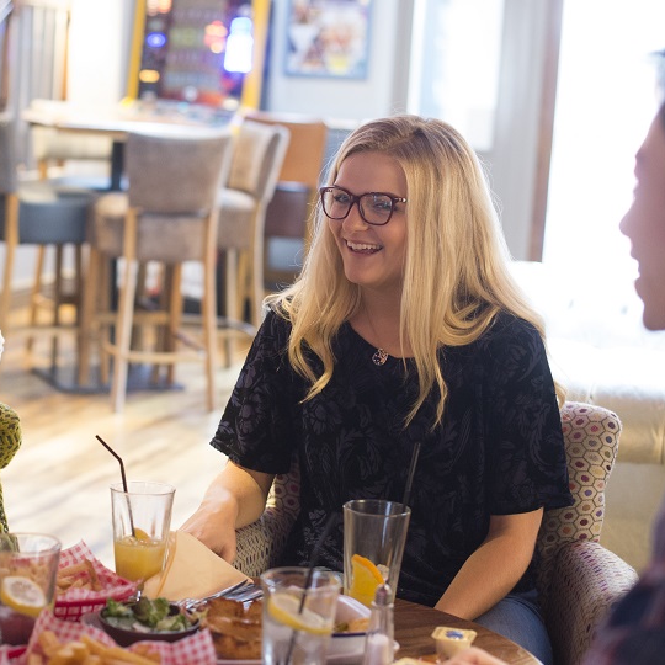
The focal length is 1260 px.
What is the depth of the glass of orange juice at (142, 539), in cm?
153.7
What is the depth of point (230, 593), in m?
1.592
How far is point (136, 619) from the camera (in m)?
1.387
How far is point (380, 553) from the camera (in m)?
1.464
